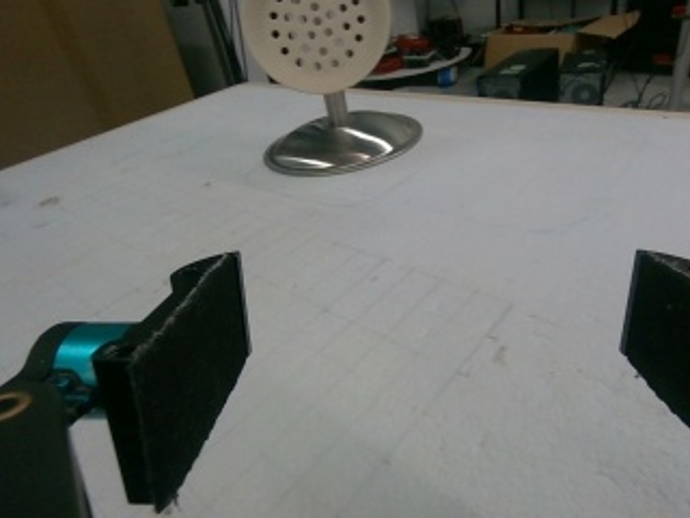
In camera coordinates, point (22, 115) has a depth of 170.6 cm.
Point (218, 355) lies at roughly 8.9 cm from the camera.
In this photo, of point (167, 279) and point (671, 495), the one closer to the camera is point (671, 495).
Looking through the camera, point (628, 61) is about 243.0 cm away.
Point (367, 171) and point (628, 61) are 276.3 cm apart.
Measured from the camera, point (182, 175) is 44.6 cm away.
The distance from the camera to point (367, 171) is 37.2 cm.
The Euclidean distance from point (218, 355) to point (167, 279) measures 22.1 cm.
